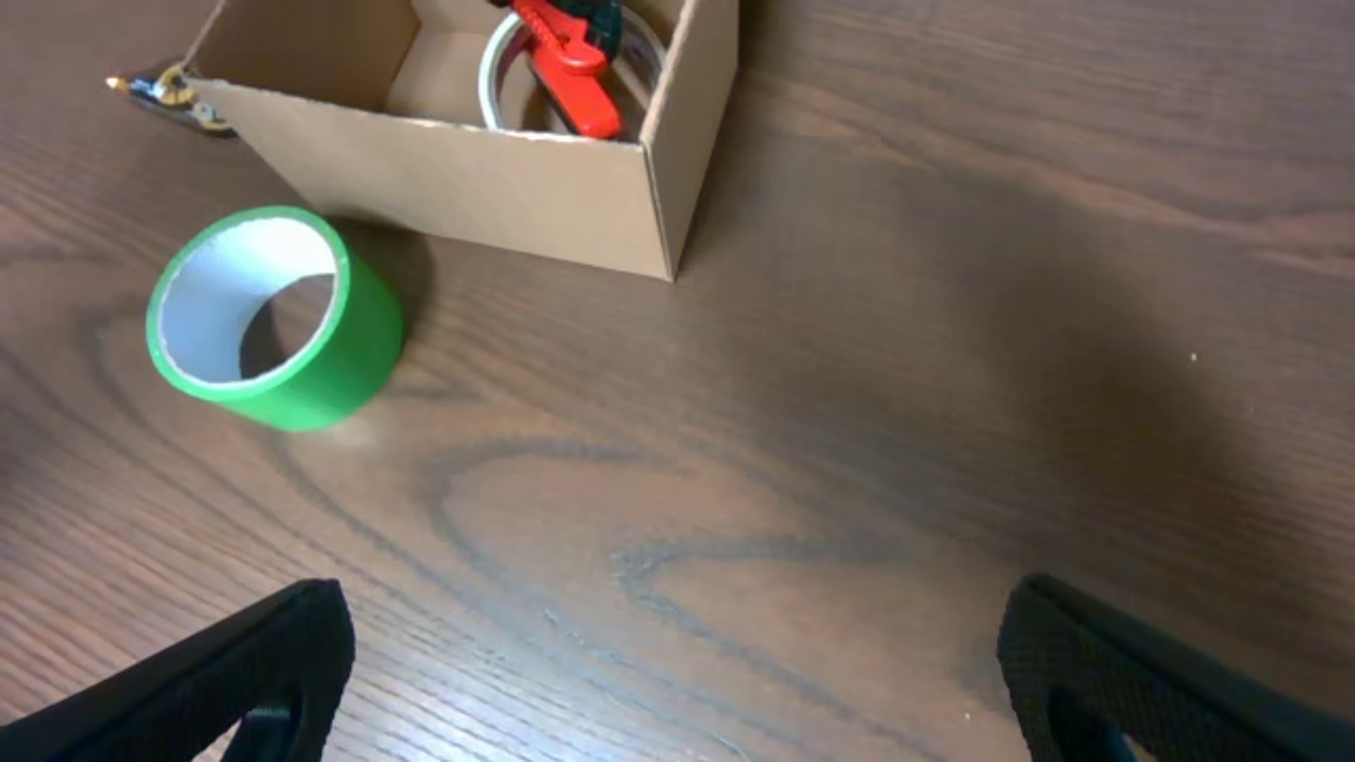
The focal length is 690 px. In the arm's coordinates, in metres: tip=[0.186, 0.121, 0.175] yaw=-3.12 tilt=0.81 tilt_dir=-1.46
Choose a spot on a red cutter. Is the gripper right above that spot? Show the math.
Red cutter: pixel (572, 64)
Spot straight below the gripper: (716, 641)
Gap right in the image ≈ -0.060 m
Gap up in the image ≈ 0.247 m
Image right, in the arm's axes = (cos(yaw), sin(yaw)) = (cos(-3.12), sin(-3.12)) = (-1.000, -0.022)
Image up, in the arm's axes = (-sin(yaw), cos(yaw)) = (0.022, -1.000)
Move = gap right × image right + gap up × image up = -0.060 × (-1.000, -0.022) + 0.247 × (0.022, -1.000) = (0.065, -0.246) m
Target = tip + move = (0.186, 0.121) + (0.065, -0.246) = (0.251, -0.125) m
Length of the move = √(0.065² + (-0.246)²) = 0.254 m
Lined up (within 0.02 m)? 0.254 ≥ 0.02, so no
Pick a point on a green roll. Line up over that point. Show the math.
Green roll: pixel (269, 246)
Spot straight below the gripper: (716, 641)
Gap right in the image ≈ -0.200 m
Gap up in the image ≈ 0.168 m
Image right, in the arm's axes = (cos(yaw), sin(yaw)) = (cos(-3.12), sin(-3.12)) = (-1.000, -0.022)
Image up, in the arm's axes = (-sin(yaw), cos(yaw)) = (0.022, -1.000)
Move = gap right × image right + gap up × image up = -0.200 × (-1.000, -0.022) + 0.168 × (0.022, -1.000) = (0.204, -0.164) m
Target = tip + move = (0.186, 0.121) + (0.204, -0.164) = (0.390, -0.043) m
Length of the move = √(0.204² + (-0.164)²) = 0.262 m
Already lined up (within 0.02 m)? 0.262 ≥ 0.02, so no
